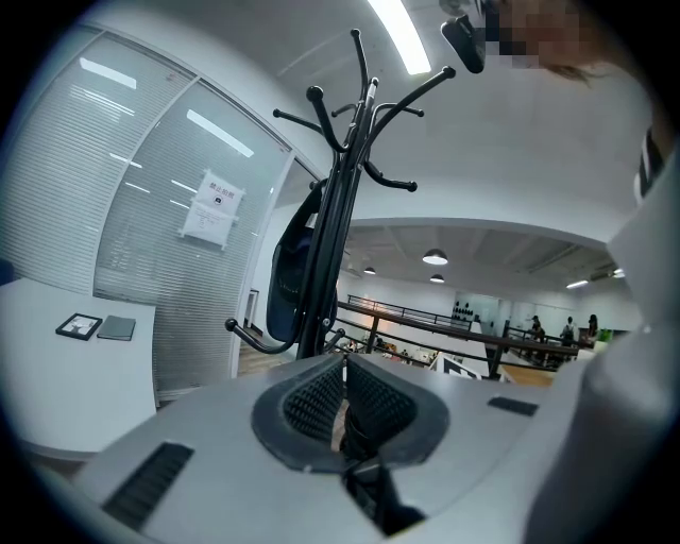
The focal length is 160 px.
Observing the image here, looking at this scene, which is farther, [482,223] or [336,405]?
[482,223]

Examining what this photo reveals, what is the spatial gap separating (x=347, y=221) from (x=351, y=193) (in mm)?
46

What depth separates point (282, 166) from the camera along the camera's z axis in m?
1.32

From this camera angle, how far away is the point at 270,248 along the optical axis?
9.027ft

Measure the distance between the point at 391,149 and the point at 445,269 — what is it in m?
3.05

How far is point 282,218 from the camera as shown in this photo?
267.8 cm

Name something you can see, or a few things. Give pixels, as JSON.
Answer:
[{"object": "dark strap", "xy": [361, 436]}]

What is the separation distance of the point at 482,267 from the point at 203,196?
486.0 centimetres

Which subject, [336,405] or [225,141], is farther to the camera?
[225,141]

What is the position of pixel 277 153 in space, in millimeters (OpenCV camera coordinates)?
(-593, -1125, 1256)

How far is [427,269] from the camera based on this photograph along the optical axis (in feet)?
12.55

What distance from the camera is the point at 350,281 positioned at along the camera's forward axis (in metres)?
4.83

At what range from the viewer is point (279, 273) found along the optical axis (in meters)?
0.24

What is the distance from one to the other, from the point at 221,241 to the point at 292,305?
1.15 metres

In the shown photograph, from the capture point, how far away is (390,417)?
0.06 metres

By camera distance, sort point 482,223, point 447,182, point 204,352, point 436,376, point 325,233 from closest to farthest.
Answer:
point 436,376, point 325,233, point 204,352, point 482,223, point 447,182

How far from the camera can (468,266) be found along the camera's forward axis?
3166 mm

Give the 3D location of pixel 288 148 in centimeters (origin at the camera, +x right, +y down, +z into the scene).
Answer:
(-52.1, -124.6, 133.0)
